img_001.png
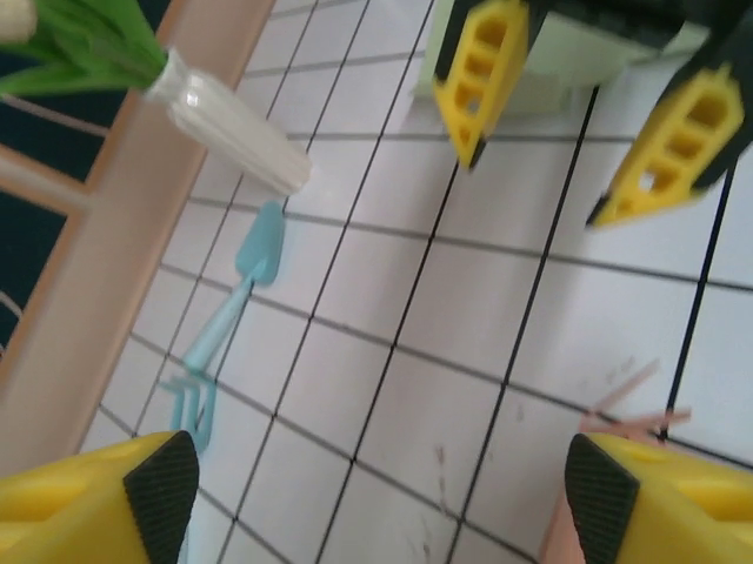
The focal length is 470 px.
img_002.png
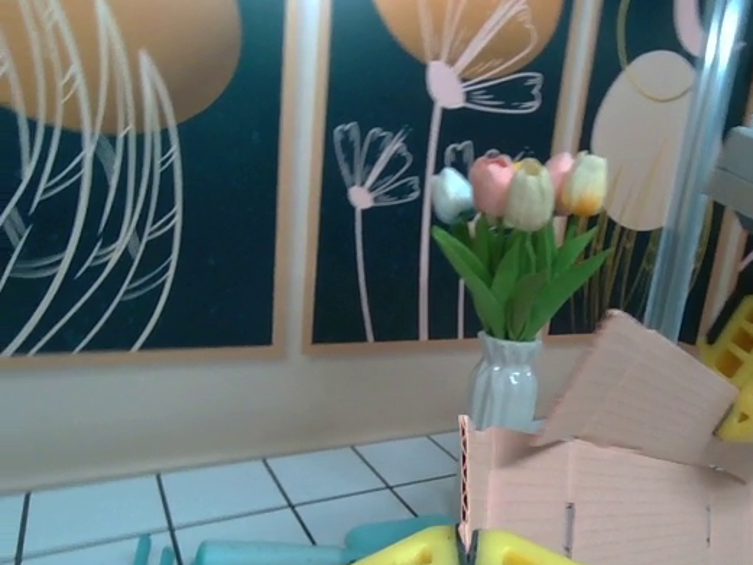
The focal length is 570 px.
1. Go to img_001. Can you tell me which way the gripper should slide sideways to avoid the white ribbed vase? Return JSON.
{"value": "right"}
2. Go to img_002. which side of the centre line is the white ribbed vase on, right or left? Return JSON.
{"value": "right"}
